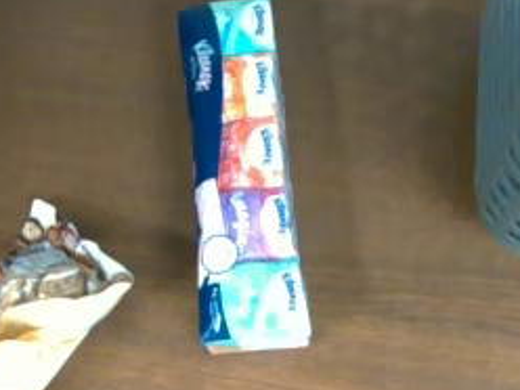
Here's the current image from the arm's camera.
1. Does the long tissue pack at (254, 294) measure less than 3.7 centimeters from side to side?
no
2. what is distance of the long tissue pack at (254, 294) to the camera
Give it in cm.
Maybe 45.1 centimeters.
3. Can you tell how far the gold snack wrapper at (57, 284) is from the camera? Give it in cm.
47.2 centimeters or so.
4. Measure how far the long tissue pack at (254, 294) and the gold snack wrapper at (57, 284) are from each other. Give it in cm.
About 13.8 centimeters apart.
